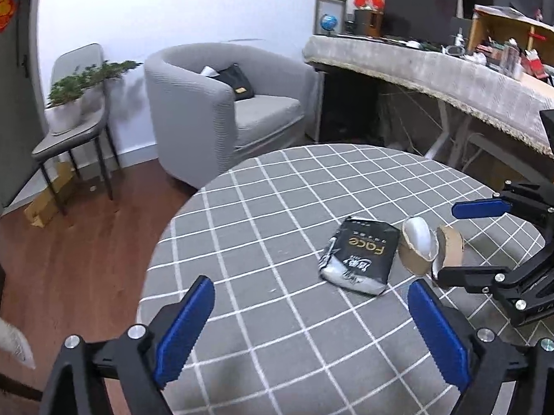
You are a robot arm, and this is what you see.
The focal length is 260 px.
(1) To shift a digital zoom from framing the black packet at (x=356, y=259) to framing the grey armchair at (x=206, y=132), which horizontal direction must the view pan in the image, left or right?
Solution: left
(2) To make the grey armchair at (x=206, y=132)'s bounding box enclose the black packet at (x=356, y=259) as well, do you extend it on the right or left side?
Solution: right
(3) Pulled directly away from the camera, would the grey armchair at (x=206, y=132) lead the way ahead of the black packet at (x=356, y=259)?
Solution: yes
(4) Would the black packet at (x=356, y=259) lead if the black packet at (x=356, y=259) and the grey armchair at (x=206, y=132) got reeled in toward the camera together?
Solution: yes
